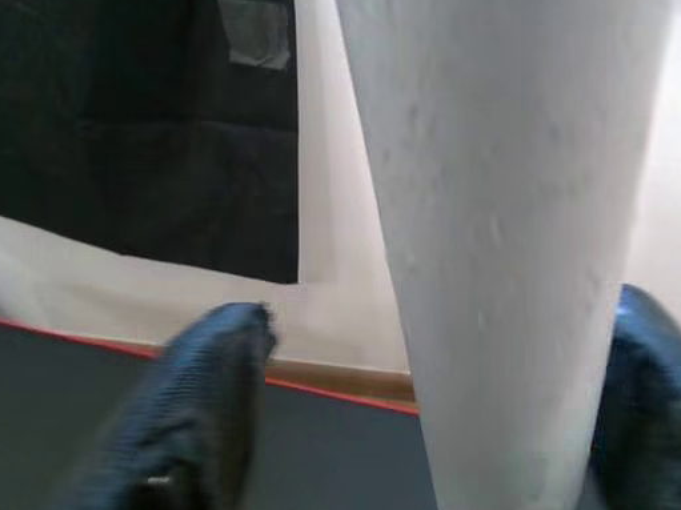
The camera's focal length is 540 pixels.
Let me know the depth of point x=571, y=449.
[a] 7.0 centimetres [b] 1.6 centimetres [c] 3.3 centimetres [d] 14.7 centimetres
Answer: a
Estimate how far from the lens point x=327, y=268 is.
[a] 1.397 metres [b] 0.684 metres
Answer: b
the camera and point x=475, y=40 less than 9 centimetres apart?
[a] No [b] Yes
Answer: b
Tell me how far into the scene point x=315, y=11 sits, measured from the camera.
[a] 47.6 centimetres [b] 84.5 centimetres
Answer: a
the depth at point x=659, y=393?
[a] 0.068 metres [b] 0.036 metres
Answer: a
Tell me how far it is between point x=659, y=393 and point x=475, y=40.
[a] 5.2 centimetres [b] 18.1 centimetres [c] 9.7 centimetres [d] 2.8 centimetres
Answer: a
